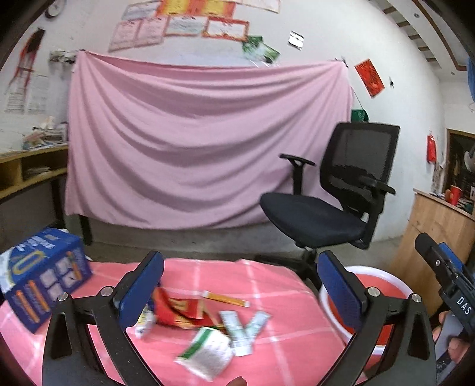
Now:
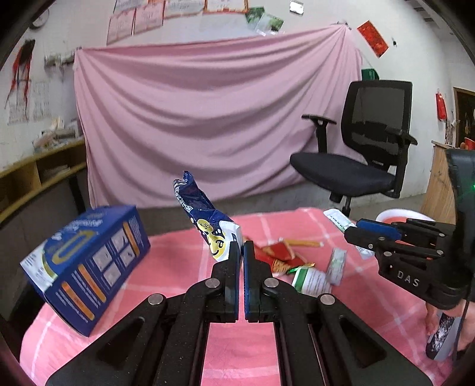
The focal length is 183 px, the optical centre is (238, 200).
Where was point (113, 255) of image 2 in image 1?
[57, 277]
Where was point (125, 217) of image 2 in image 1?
[69, 247]
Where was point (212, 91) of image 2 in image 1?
[194, 119]
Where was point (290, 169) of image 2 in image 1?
[259, 208]
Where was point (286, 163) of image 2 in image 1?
[257, 202]
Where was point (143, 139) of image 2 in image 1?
[121, 156]
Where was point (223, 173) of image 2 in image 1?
[193, 203]
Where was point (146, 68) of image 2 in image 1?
[136, 85]
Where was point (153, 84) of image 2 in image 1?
[139, 103]
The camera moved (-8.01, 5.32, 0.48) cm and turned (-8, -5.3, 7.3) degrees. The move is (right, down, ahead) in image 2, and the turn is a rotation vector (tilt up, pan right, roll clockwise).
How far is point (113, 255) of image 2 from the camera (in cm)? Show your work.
Same point in image 1: (57, 277)
Lens distortion: too large to triangulate
Depth by eye ≈ 18.0 cm
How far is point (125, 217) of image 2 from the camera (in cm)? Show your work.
Same point in image 1: (69, 247)
Lens distortion: too large to triangulate
Depth by eye ≈ 21.2 cm
